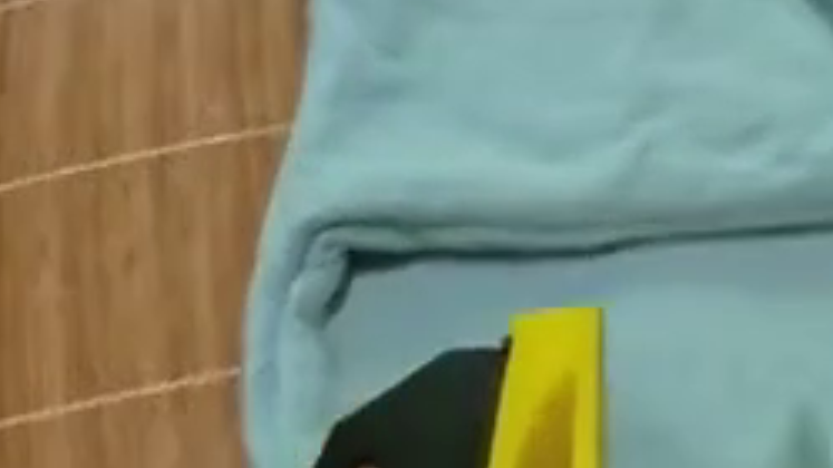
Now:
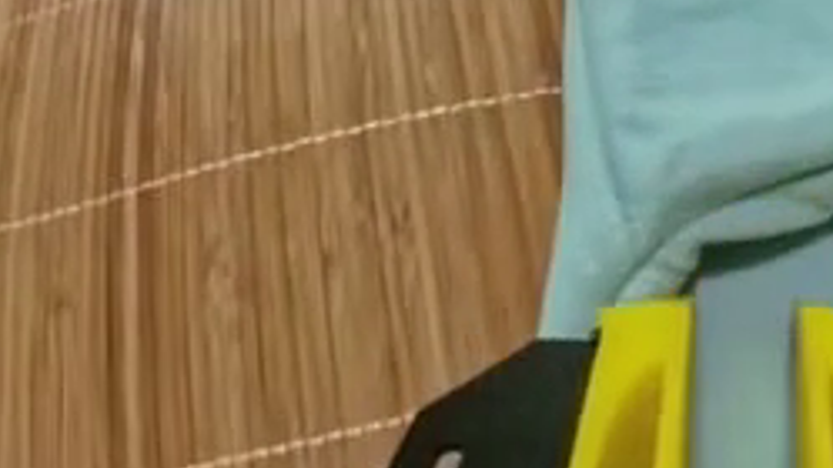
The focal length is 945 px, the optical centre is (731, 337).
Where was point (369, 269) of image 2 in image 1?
[162, 266]
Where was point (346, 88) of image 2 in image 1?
[151, 115]
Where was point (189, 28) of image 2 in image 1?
[29, 56]
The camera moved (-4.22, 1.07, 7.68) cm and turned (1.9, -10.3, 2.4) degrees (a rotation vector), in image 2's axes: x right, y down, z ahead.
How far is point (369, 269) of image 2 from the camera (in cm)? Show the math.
Same point in image 1: (162, 266)
Lens distortion: too large to triangulate
Depth by eye ≈ 22.6 cm
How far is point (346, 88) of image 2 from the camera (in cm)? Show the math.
Same point in image 1: (151, 115)
Lens distortion: too large to triangulate
Depth by eye ≈ 24.6 cm
